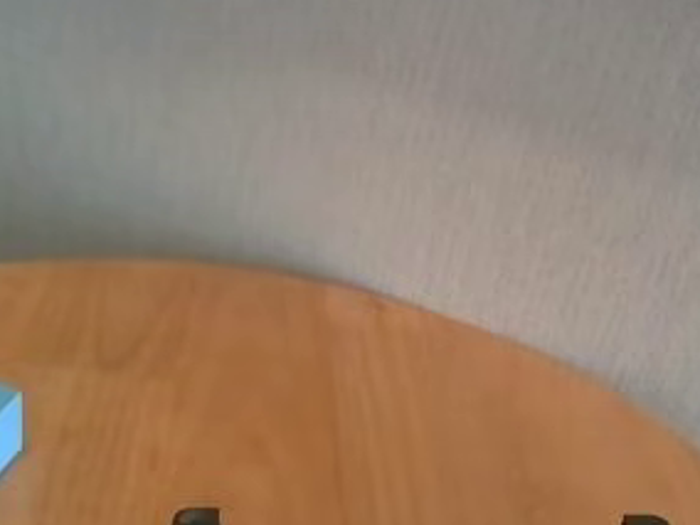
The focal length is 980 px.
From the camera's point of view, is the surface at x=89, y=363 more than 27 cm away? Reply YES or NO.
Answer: YES
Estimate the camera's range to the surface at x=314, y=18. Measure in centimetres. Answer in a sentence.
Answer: The surface at x=314, y=18 lies at roughly 52.5 cm from the camera.
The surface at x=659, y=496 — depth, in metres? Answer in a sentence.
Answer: Looking through the camera, the surface at x=659, y=496 is about 0.447 m away.
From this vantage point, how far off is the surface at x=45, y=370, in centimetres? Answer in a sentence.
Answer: Relative to the camera, the surface at x=45, y=370 sits at a depth of 45.8 cm.
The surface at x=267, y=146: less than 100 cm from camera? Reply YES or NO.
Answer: YES
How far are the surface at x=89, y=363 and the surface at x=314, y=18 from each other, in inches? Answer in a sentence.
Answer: The distance separating the surface at x=89, y=363 and the surface at x=314, y=18 is roughly 8.5 in.
